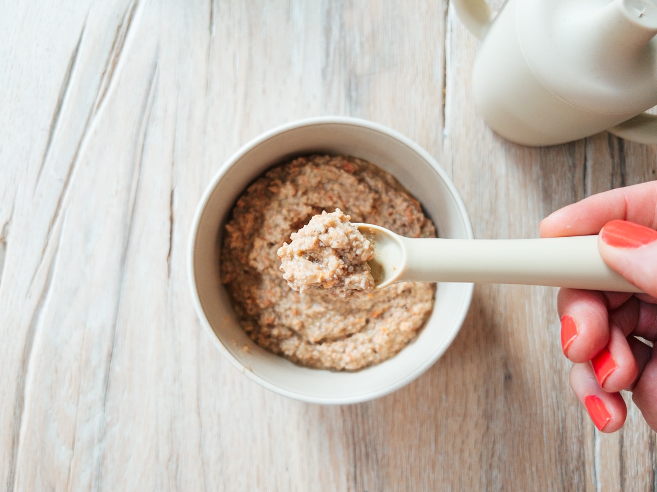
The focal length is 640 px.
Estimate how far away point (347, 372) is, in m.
0.266
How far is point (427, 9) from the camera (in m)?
0.295
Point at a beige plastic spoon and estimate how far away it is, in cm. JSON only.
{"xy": [491, 261], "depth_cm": 22.0}
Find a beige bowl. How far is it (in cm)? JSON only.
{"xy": [328, 143], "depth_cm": 26.2}
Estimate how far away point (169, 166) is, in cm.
29.1
